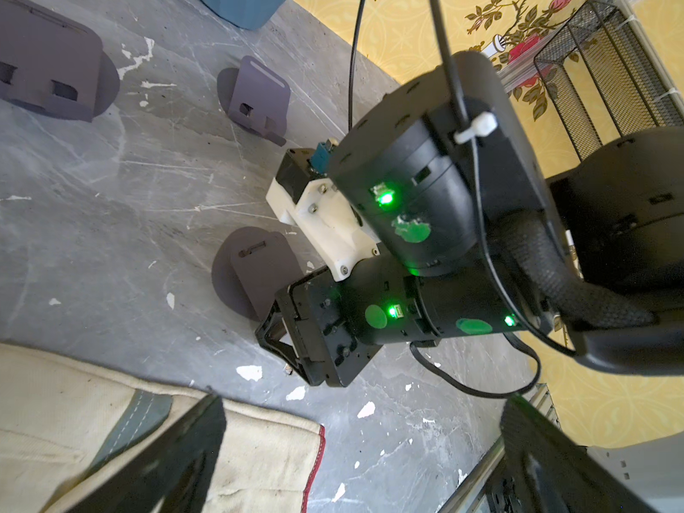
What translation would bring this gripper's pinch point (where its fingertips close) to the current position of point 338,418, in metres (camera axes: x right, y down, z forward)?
(-0.008, 0.100, 0.188)

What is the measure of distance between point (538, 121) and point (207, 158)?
2.635ft

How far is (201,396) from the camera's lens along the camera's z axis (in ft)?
0.707

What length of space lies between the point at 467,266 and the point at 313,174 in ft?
0.351

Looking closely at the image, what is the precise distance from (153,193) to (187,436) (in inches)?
8.18

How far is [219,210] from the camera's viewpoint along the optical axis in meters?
0.268

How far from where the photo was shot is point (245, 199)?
11.42 inches

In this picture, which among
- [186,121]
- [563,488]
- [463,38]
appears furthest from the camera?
[463,38]

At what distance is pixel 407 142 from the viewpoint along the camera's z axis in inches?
3.60

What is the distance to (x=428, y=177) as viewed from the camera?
95 mm

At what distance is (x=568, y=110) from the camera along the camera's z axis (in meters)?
0.626

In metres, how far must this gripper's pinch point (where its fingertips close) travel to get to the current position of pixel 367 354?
0.091

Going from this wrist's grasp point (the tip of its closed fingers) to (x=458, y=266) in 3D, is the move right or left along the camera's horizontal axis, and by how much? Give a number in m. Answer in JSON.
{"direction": "right", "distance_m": 0.045}

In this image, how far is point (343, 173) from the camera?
0.105m

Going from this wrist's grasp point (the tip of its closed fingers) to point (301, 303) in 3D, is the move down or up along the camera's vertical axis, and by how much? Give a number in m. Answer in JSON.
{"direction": "up", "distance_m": 0.021}

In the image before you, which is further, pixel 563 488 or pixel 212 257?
pixel 212 257

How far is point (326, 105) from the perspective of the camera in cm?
43.0

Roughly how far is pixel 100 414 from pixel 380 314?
6.87 inches

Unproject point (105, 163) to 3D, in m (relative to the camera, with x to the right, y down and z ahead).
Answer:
(-0.174, -0.065, 0.221)

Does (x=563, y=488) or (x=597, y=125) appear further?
(x=597, y=125)

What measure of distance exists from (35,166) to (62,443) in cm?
15.9

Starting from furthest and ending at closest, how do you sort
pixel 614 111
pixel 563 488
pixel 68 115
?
1. pixel 614 111
2. pixel 68 115
3. pixel 563 488

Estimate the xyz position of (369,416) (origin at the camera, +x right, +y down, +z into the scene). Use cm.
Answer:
(3.0, 16.0, 31.0)

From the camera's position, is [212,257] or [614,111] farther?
[614,111]

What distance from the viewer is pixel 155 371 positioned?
0.668 ft

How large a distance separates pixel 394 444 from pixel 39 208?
0.359 metres

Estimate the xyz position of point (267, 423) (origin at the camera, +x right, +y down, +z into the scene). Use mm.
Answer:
(-58, 124, 235)
